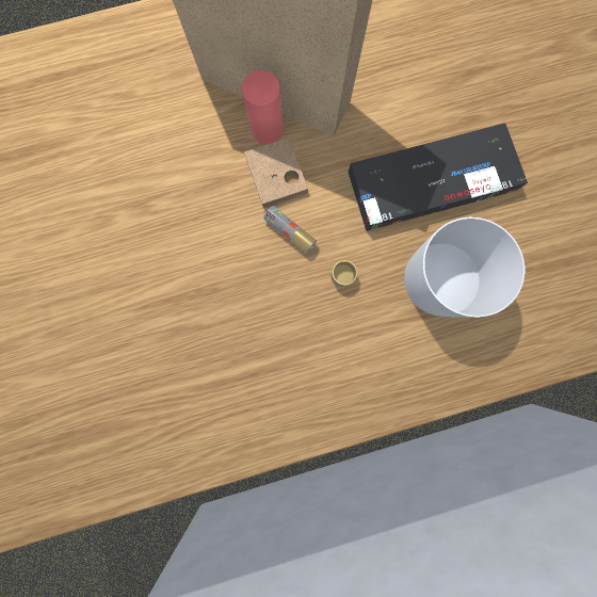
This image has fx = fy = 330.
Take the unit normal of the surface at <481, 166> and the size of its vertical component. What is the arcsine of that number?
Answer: 90 deg
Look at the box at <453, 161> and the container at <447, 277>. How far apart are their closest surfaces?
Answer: 37 mm
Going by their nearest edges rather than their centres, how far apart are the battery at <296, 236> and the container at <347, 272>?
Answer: 36 mm
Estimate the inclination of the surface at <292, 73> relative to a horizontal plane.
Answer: 90 deg
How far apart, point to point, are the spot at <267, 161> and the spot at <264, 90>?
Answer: 80 mm
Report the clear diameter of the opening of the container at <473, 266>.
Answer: 101 mm
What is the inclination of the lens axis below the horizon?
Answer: 83 deg
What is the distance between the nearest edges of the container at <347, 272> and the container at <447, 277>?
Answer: 61 mm
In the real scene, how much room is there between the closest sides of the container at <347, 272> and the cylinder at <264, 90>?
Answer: 184 mm
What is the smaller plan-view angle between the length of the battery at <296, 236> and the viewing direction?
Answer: 50 deg
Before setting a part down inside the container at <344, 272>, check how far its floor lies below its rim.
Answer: 16 mm
